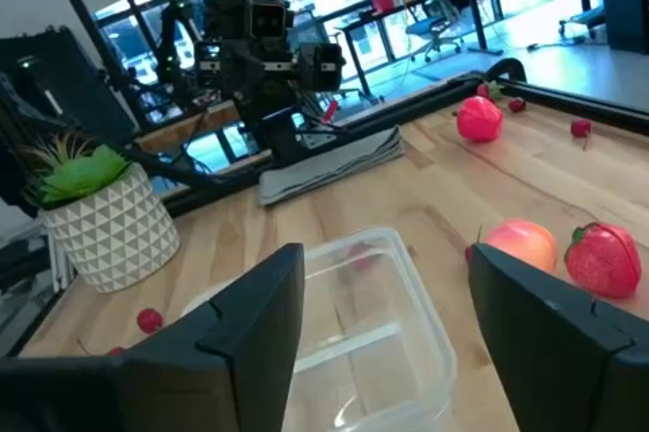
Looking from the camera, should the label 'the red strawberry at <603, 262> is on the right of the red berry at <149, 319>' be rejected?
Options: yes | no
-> no
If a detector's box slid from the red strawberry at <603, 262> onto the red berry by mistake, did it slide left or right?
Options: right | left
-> left
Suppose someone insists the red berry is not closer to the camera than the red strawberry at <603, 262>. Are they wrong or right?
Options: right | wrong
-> right
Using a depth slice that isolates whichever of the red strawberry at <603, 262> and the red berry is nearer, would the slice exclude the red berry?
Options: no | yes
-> yes
